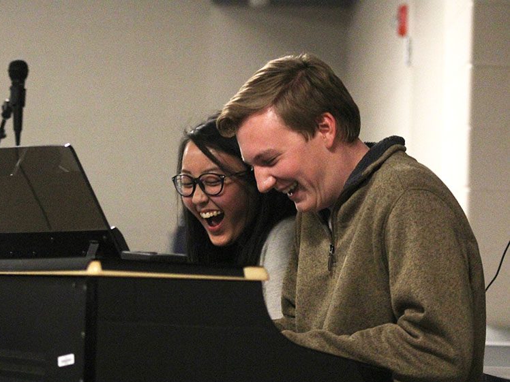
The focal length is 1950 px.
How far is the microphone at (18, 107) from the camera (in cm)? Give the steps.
Edge pixels: (18, 59), (18, 145)
Actual size parallel to the image plane: about 20.6 cm
Size in the image = 145 - 59 = 86 px
Depth = focal length * actual size / size in the image = 1950 * 20.6 / 86 = 467.1 cm
